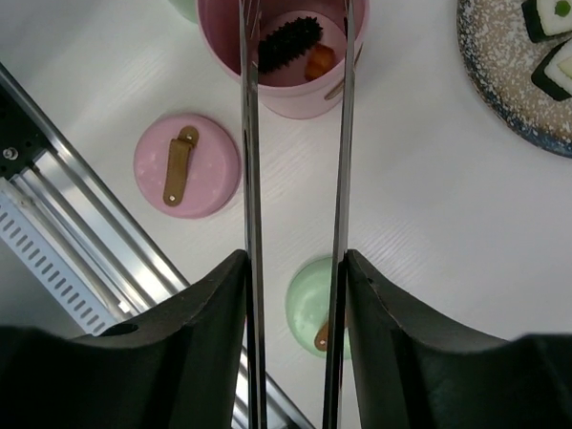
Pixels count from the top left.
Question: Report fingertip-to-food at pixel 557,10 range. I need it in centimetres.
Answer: 34.3 cm

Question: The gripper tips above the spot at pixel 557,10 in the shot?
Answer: no

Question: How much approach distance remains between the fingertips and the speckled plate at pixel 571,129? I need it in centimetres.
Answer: 20.2 cm

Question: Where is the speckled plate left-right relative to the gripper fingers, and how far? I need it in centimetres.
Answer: right by 25.9 cm

